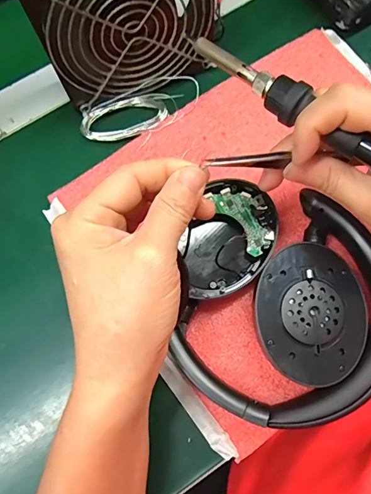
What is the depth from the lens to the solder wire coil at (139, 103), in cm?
30.8
